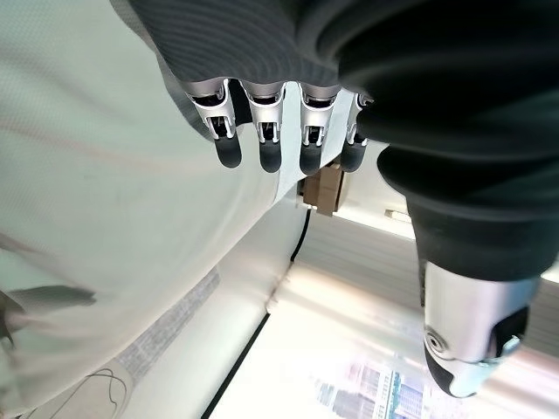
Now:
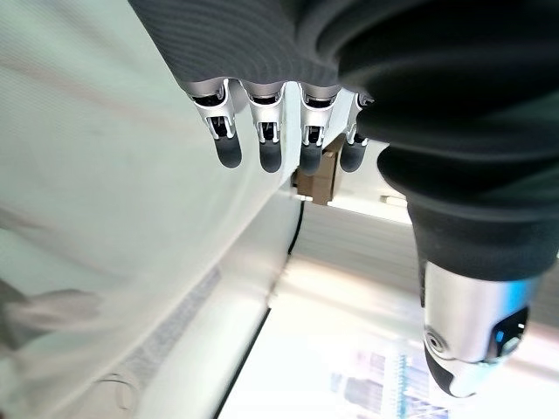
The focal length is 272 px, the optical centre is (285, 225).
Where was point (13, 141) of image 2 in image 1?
[15, 182]
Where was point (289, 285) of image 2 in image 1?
[289, 291]
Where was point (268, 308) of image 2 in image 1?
[267, 313]
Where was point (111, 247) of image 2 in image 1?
[101, 266]
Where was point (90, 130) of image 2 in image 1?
[84, 171]
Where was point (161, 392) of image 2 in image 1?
[152, 389]
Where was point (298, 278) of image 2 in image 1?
[299, 286]
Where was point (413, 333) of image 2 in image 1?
[410, 351]
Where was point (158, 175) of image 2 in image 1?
[148, 204]
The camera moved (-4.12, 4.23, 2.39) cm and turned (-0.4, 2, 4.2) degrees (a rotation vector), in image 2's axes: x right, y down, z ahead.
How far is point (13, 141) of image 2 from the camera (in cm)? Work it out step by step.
Match in image 1: (15, 182)
Lens distortion: small
Without the rotation = (15, 182) rotated by (0.4, -2, -4.2) degrees = (-7, 199)
Shift in y = 199 - 141 = 58 px
Pixels from centre = 199 - 225 = -26 px
Depth = (focal length * move down - pixels from centre * move ahead) / shift = (272 * 4.23 - (-26) * 2.39) / 58 = (1150.56 - (-62.14)) / 58 = 1212.7 / 58 = 20.9 cm
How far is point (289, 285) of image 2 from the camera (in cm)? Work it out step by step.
Match in image 1: (289, 291)
Lens distortion: small
Without the rotation = (289, 291) rotated by (0.4, -2, -4.2) degrees = (284, 289)
Shift in x = 284 - 289 = -5 px, too small to triangulate
Depth: about 227.6 cm
